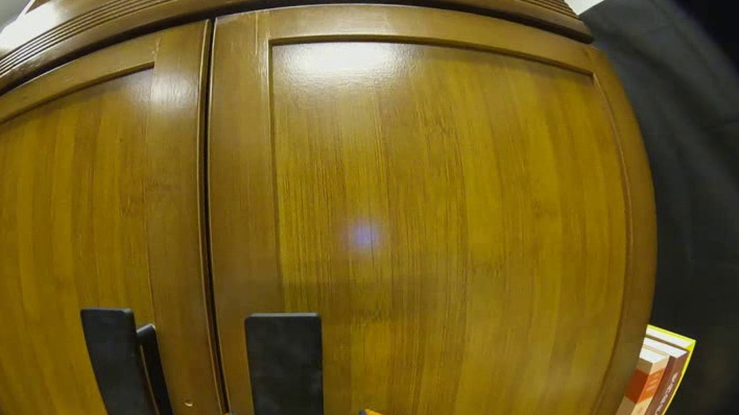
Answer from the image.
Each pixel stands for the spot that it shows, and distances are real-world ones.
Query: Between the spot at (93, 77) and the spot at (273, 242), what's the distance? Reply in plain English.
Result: The spot at (273, 242) lies at a distance from the spot at (93, 77) of about 189 millimetres.
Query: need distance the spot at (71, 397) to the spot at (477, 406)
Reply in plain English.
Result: Taking depth into account, the spot at (71, 397) and the spot at (477, 406) are 289 millimetres apart.
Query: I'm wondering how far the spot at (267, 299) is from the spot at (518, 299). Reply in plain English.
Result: The spot at (518, 299) and the spot at (267, 299) sit about 141 millimetres from each other.
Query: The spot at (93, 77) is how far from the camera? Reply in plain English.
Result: Measured from the camera, the spot at (93, 77) is 157 millimetres away.
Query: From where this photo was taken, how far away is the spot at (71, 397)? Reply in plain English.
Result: The spot at (71, 397) is at a depth of 128 millimetres.
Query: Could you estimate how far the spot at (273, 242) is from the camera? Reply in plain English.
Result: Measured from the camera, the spot at (273, 242) is 163 millimetres away.
